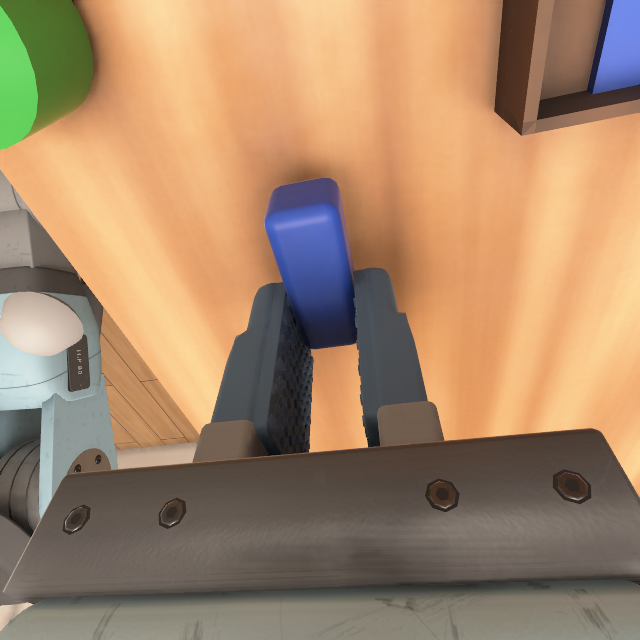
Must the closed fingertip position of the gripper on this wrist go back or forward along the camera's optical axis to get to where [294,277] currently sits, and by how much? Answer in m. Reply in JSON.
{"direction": "back", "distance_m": 0.024}

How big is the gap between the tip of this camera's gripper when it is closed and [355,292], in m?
0.024

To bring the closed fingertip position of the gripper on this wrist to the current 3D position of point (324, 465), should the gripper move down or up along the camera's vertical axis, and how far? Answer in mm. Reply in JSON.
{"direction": "down", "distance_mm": 24}

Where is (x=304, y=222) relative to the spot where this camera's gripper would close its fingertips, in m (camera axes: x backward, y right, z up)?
(0.035, -0.008, 0.024)

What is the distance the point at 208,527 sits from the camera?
6.1 centimetres

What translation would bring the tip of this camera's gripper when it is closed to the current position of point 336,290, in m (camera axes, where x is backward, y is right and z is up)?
(0.021, 0.001, 0.008)

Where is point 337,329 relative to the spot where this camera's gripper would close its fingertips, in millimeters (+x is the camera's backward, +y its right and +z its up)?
(11, 2, -3)

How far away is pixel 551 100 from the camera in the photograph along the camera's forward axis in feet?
0.334

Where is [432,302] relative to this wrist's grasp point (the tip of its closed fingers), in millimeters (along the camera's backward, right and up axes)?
(-30, 43, 7)

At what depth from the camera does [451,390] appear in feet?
0.654

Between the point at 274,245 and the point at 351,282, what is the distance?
0.080 ft

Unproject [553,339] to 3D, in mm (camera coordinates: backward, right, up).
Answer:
(-174, 104, -9)

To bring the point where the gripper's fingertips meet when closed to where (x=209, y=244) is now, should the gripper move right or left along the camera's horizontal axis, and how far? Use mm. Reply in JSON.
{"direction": "left", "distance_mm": 45}

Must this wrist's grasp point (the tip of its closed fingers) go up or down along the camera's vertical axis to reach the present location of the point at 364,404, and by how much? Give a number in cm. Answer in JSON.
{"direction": "down", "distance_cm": 1.7}

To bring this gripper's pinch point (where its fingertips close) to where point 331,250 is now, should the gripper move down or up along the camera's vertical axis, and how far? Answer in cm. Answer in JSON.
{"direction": "up", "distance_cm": 1.8}

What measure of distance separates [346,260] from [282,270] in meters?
0.018

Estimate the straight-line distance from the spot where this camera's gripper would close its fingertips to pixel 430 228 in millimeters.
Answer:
49

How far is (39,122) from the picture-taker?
0.304ft

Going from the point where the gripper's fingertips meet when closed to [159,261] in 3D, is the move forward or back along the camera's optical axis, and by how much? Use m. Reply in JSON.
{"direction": "forward", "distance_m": 0.019}

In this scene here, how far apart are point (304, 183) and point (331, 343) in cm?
4.9
